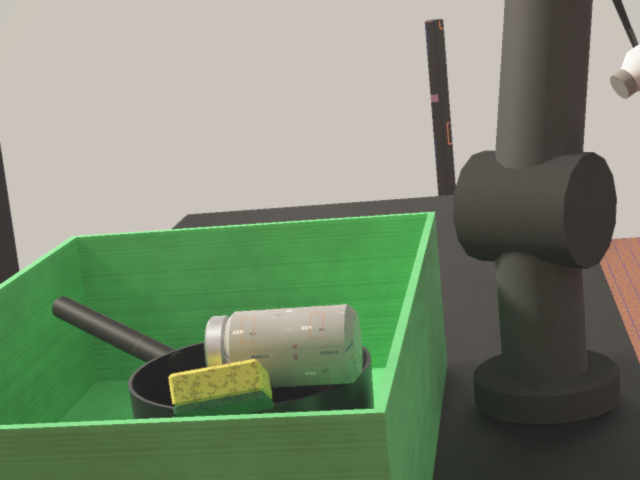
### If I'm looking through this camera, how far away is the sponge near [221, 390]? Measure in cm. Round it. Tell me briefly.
About 85cm from the camera.

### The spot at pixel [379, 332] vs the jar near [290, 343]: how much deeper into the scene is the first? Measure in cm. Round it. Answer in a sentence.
My estimate is 41cm.

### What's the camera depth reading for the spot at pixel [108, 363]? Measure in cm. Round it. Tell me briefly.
Around 142cm.

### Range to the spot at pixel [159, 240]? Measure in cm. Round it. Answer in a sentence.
That's 138cm.

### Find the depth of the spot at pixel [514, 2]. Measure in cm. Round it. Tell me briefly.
Approximately 118cm.

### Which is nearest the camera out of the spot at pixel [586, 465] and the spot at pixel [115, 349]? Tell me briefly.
The spot at pixel [586, 465], by the look of it.

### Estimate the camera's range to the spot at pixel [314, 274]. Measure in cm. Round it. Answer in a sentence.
I'd say 137cm.

